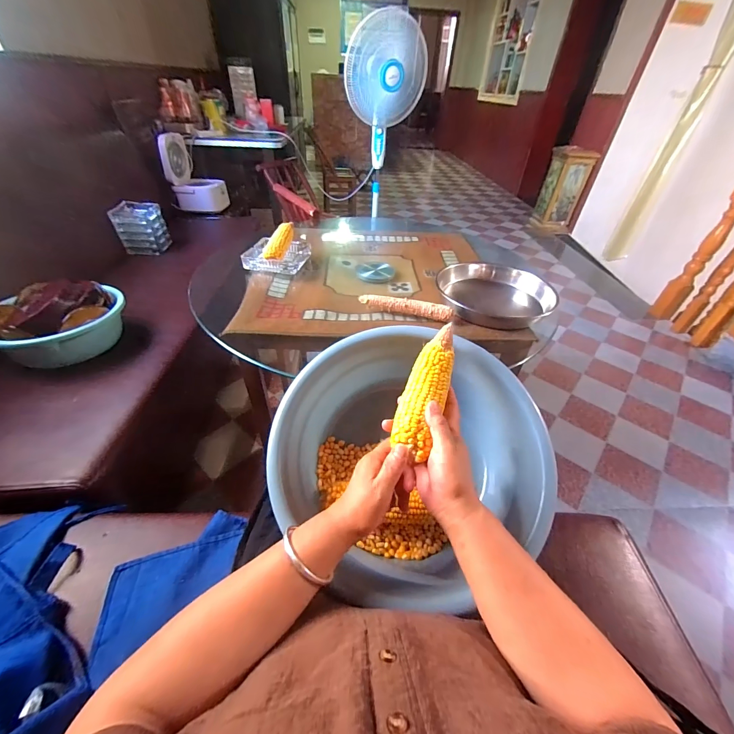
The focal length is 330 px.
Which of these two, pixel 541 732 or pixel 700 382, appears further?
pixel 700 382

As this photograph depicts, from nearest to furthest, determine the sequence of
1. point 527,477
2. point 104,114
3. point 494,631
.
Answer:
1. point 494,631
2. point 527,477
3. point 104,114

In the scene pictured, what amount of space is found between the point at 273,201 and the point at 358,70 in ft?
2.91

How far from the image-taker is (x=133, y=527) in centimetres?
59.4

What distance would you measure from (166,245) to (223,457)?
3.191 feet

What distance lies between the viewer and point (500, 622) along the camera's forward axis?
0.30 meters

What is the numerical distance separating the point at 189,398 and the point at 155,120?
164.4 cm

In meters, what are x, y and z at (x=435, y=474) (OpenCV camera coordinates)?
(0.071, 0.112, 0.338)

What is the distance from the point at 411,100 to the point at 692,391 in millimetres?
2117

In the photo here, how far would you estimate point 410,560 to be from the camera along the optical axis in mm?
442

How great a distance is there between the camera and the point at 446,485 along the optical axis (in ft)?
1.09

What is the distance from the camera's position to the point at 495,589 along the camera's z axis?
309 millimetres

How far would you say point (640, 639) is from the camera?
1.585ft

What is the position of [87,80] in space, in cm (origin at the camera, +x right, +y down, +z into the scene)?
(-115.3, -118.3, 135.1)

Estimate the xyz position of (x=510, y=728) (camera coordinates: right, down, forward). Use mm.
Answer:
(88, 222, 201)

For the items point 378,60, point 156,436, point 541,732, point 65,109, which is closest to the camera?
point 541,732

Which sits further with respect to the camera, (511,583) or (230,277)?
(230,277)

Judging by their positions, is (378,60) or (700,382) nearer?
(700,382)

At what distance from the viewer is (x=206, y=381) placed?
112.4cm

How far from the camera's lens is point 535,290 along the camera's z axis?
81.3cm

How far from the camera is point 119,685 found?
24.8 centimetres

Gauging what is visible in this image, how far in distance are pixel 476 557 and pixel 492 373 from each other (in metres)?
0.24

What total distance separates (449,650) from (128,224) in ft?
5.56
